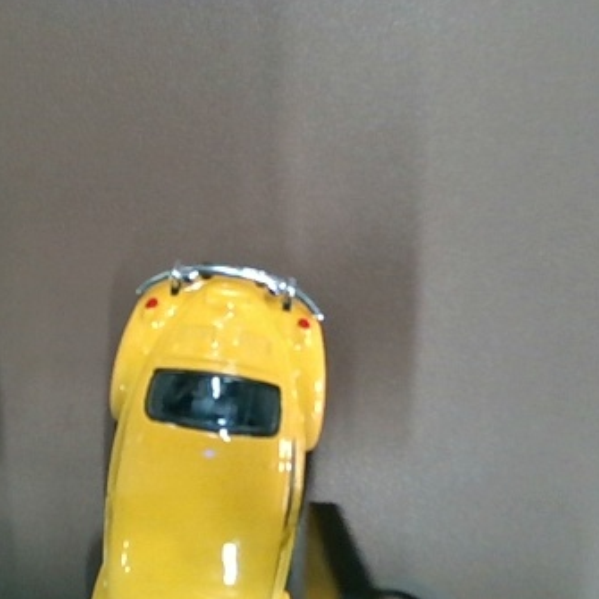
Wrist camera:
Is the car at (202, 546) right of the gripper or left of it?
right

